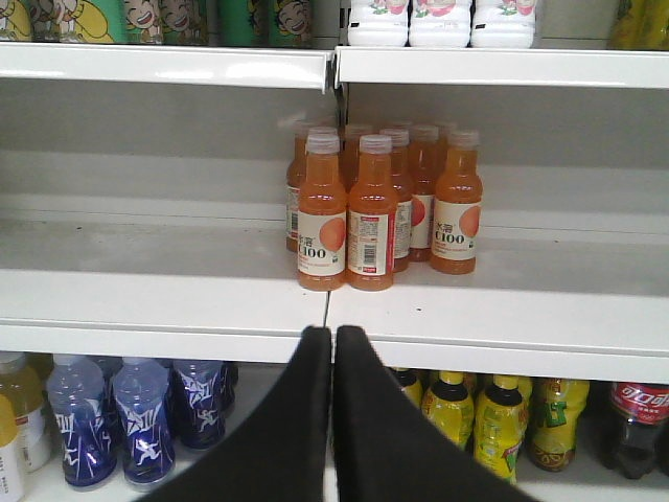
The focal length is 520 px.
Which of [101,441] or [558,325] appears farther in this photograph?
[101,441]

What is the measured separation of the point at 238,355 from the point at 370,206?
0.23 meters

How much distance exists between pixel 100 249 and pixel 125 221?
11.7 cm

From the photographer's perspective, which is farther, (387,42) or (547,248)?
(547,248)

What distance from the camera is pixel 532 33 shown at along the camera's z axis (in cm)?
52.8

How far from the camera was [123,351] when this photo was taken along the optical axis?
0.57 meters

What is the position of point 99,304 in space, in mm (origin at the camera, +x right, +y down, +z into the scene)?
(-274, 81, 619)

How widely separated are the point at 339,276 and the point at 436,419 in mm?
224

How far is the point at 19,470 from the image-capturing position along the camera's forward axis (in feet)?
2.26

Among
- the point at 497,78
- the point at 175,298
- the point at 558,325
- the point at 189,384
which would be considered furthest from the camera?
the point at 189,384

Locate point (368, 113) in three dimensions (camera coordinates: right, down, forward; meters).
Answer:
(0.060, -0.196, 0.825)

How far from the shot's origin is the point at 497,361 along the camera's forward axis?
1.814ft

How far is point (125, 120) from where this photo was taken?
2.771ft

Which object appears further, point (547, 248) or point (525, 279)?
point (547, 248)

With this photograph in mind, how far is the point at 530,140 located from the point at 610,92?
131 millimetres

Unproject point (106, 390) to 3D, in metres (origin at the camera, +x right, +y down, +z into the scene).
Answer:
(-0.308, 0.212, 0.716)

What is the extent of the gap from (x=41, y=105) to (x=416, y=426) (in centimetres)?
93.7

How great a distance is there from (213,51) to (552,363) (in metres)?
0.46

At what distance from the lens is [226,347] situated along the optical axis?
1.871 feet

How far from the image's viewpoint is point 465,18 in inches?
20.62

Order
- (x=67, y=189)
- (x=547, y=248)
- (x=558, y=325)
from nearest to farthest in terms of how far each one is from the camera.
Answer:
(x=558, y=325) < (x=547, y=248) < (x=67, y=189)

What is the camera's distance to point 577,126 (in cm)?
80.3

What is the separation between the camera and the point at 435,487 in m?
0.06
